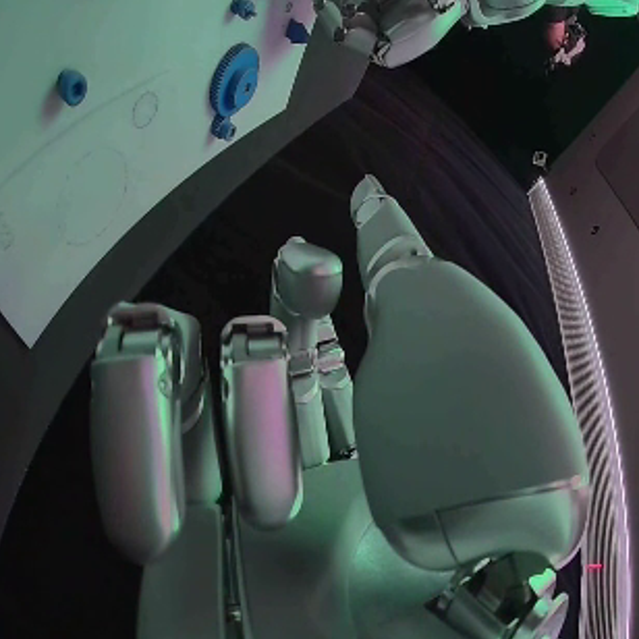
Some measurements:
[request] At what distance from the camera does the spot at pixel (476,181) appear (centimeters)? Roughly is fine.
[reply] 160
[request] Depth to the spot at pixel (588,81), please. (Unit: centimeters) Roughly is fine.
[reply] 137
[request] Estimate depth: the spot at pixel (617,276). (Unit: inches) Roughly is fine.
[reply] 40
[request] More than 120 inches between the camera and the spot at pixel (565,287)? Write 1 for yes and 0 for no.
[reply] 0
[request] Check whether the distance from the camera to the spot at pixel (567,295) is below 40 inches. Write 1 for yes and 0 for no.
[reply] 0
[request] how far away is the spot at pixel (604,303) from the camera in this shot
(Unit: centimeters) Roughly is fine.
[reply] 105
